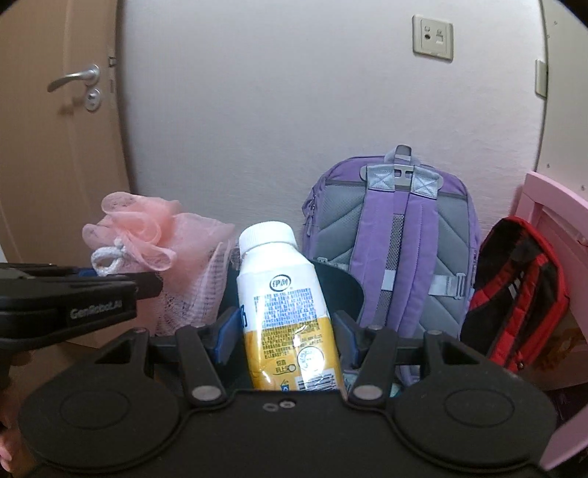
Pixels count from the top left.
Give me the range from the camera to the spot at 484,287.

459 millimeters.

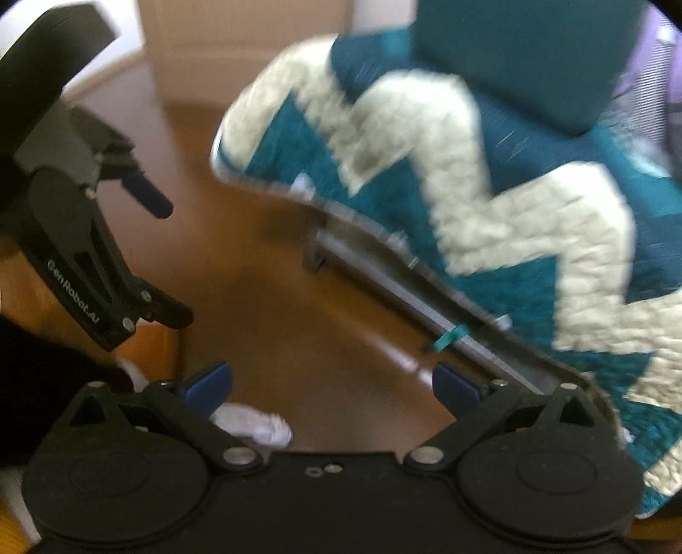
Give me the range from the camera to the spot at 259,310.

538 millimeters.

